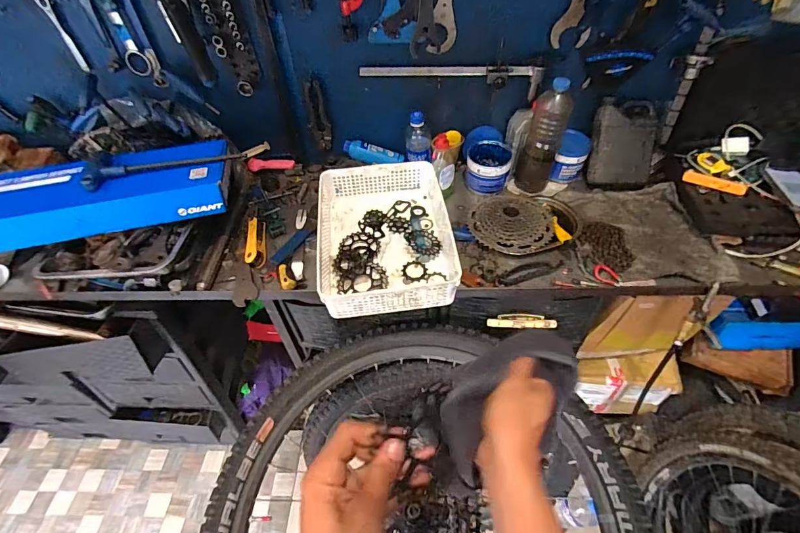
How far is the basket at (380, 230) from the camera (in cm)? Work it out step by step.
Edges: (391, 163), (390, 313)
Real size ≈ 30.0 cm
Size in pixels = √((391 - 390)² + (313 - 163)²) = 150 px
Focal length ≈ 400 px
Depth = focal length · real size / size in pixels = 400 · 30.0 / 150 = 80.0 cm
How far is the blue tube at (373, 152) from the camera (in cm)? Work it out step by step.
Edges: (344, 142), (404, 161)
Real size ≈ 15.9 cm
Size in pixels = √((404 - 344)² + (161 - 142)²) = 63 px
Depth = focal length · real size / size in pixels = 400 · 15.9 / 63 = 101.0 cm
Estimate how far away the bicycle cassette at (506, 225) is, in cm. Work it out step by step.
Edges: (467, 225), (553, 225)
Real size ≈ 18.1 cm
Size in pixels = 553 - 467 = 86 px
Depth = focal length · real size / size in pixels = 400 · 18.1 / 86 = 84.2 cm
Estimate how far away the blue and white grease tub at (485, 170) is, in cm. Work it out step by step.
Edges: (488, 140), (488, 194)
Real size ≈ 13.0 cm
Size in pixels = 194 - 140 = 54 px
Depth = focal length · real size / size in pixels = 400 · 13.0 / 54 = 96.3 cm
